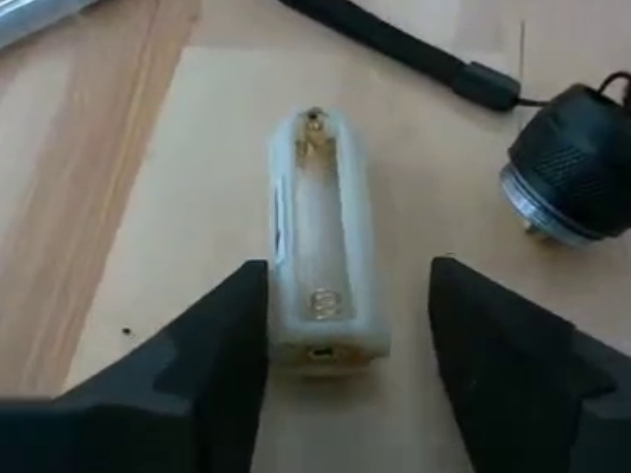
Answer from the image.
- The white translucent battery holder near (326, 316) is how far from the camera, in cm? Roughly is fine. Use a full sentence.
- The estimated depth of the white translucent battery holder near (326, 316) from the camera is 9 centimetres.
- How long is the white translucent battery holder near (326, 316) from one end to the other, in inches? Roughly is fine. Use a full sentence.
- Taking its longest dimension, the white translucent battery holder near (326, 316) measures about 2 inches.
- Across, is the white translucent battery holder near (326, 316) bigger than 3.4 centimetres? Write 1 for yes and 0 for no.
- 0
